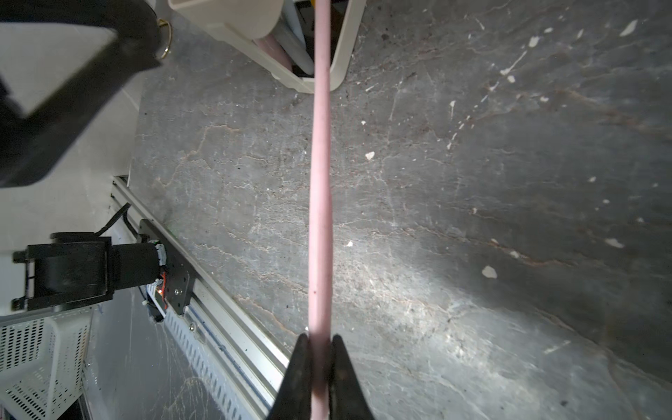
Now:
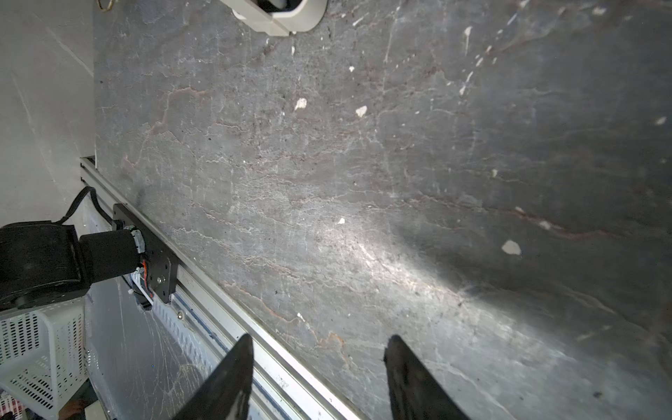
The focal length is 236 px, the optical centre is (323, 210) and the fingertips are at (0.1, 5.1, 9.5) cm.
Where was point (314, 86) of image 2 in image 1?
[332, 133]
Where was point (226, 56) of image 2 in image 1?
[260, 104]
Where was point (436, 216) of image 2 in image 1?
[429, 244]
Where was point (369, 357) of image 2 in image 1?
[370, 369]
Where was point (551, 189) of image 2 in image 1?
[518, 226]
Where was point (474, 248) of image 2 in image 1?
[460, 271]
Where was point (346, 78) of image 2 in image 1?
[359, 129]
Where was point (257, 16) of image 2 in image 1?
[290, 79]
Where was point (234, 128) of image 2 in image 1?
[261, 161]
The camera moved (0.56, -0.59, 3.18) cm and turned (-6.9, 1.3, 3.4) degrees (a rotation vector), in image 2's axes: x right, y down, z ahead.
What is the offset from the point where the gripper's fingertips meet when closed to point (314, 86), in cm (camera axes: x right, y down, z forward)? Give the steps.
In image 1: (332, 133)
Lens distortion: small, but non-square pixels can throw off triangulation
Estimated depth ≈ 17.3 cm
Right of the camera ≈ -0.7 cm
Down from the camera ≈ -8.5 cm
Offset = (right, down, depth) − fingertips = (-0.7, -8.5, 17.3) − (0.1, 5.1, 9.5) = (-0.8, -13.6, 7.8) cm
Between the fingers? no
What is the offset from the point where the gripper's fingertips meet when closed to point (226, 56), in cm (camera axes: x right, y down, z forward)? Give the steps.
In image 1: (260, 104)
Lens distortion: small, but non-square pixels can throw off triangulation
Estimated depth ≈ 22.2 cm
Right of the camera ≈ -9.1 cm
Down from the camera ≈ -13.5 cm
Offset = (right, down, depth) − fingertips = (-9.1, -13.5, 22.2) − (0.1, 5.1, 9.5) = (-9.2, -18.6, 12.7) cm
Between the fingers? no
